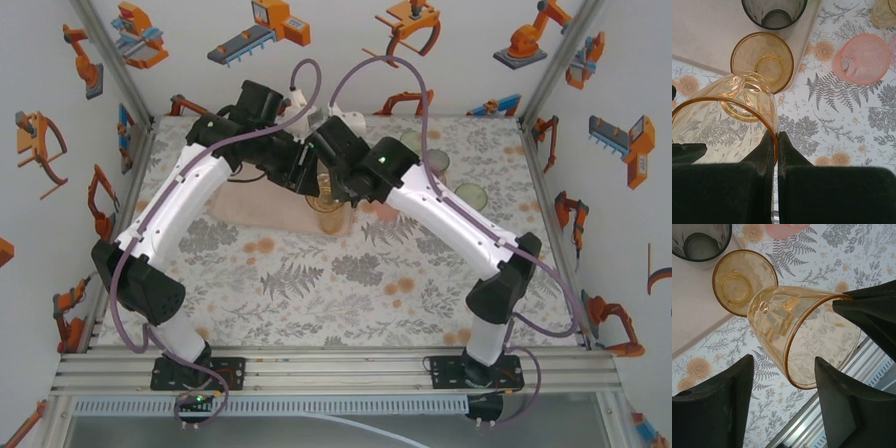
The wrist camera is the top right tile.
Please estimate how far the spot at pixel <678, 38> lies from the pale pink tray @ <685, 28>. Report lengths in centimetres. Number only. 2.5
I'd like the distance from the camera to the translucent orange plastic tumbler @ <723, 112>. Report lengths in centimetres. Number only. 18.6
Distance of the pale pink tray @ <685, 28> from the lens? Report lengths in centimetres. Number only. 36.0
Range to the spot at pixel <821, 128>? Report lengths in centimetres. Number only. 39.8
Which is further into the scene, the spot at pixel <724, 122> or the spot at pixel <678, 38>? spot at pixel <678, 38>
